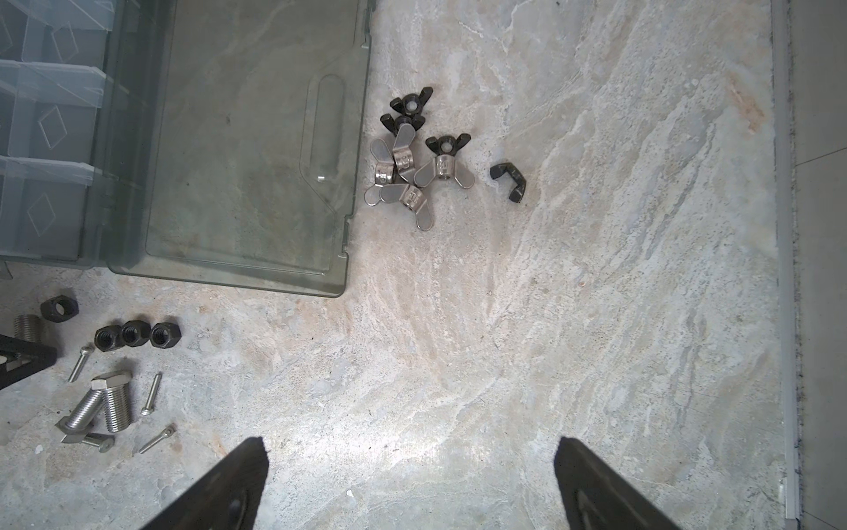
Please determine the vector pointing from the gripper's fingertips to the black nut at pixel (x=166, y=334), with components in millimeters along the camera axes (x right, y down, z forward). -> -232, -5, 192
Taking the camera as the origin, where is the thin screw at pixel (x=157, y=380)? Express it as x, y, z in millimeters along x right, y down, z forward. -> -239, 85, 282
